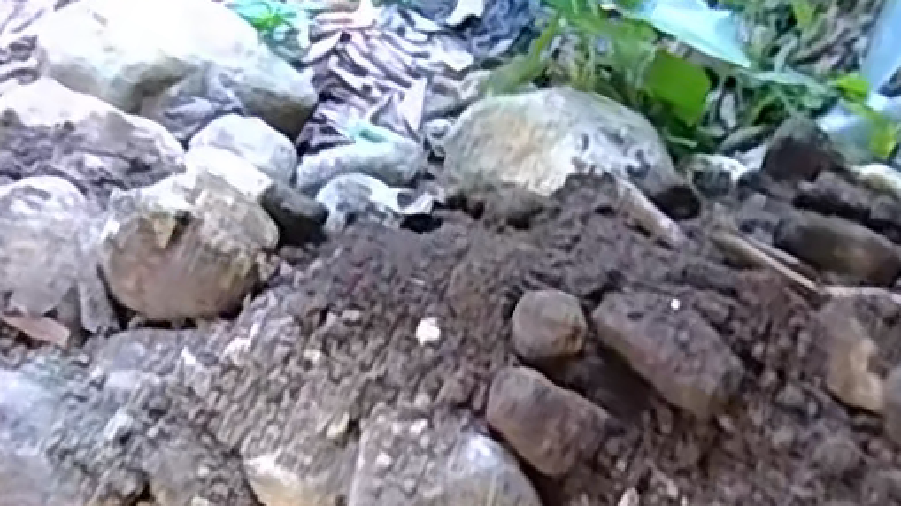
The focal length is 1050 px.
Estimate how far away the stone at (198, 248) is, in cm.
88.2
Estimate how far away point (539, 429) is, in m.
0.64
